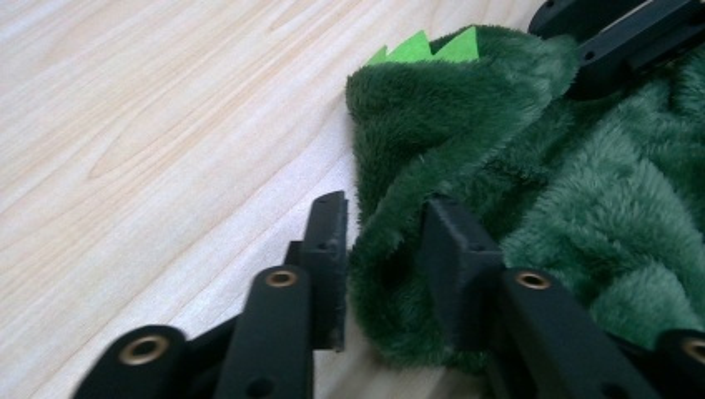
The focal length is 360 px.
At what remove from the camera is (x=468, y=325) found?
74 mm

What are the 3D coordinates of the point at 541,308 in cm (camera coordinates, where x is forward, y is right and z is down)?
(6.0, 3.2, 1.8)

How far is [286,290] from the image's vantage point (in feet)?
0.22

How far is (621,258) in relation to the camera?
0.11 m

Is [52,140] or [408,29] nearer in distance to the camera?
[52,140]

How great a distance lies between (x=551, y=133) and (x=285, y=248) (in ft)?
0.36

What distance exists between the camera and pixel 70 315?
0.11 meters

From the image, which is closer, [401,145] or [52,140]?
[401,145]

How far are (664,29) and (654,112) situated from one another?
0.095ft

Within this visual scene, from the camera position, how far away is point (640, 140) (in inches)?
5.04

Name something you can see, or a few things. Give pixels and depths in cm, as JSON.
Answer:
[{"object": "plush", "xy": [539, 167], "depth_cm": 12.6}]

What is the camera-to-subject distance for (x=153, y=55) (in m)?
0.16

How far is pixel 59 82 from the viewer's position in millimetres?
157

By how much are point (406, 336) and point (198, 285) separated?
0.07m

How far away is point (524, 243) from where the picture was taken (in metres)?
0.10

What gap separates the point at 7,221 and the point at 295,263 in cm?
11.9

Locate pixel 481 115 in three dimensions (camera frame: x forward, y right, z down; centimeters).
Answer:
(10.3, 3.7, -2.4)

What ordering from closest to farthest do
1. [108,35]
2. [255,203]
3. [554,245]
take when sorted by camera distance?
[554,245], [255,203], [108,35]
